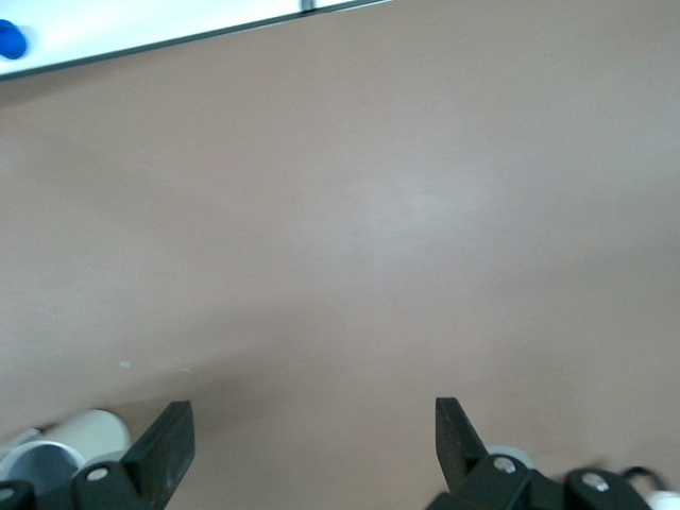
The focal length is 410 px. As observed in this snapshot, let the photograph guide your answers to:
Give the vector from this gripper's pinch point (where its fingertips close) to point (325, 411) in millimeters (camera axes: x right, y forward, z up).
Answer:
(-10, 347, -133)

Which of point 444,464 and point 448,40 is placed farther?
point 448,40

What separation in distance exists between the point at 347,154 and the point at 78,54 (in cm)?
34.1

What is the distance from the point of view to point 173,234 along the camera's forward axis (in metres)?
0.50

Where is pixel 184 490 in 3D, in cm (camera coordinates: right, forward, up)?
(-19.3, 49.8, -28.6)

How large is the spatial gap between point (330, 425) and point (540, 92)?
1.651ft

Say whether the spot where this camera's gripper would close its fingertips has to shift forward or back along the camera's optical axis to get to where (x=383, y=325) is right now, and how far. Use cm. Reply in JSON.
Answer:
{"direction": "forward", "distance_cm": 35.2}

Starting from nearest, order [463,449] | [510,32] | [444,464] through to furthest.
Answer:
[463,449], [444,464], [510,32]

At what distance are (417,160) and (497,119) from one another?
4.71 inches

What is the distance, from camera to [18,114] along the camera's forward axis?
0.48 m

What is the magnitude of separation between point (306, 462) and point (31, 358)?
354mm

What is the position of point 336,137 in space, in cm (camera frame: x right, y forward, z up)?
(-0.8, 51.2, 14.8)

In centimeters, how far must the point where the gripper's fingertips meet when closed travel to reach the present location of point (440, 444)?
5.0

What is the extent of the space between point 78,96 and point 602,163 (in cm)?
66.6

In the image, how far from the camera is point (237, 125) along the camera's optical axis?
1.654 feet

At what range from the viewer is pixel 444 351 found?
0.52m

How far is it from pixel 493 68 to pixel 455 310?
315 millimetres

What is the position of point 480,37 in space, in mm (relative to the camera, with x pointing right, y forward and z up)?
(178, 525, 282)

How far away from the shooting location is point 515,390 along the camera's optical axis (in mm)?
527

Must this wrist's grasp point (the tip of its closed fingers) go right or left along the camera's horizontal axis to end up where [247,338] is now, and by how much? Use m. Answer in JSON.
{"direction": "left", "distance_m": 0.107}

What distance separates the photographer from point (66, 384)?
48.9 cm

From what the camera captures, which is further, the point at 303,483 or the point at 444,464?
the point at 303,483

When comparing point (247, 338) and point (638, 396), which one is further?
point (638, 396)

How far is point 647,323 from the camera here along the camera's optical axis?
0.54m

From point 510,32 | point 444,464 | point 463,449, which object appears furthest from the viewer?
point 510,32

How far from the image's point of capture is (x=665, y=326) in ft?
1.77

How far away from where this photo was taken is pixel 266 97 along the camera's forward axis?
1.661ft
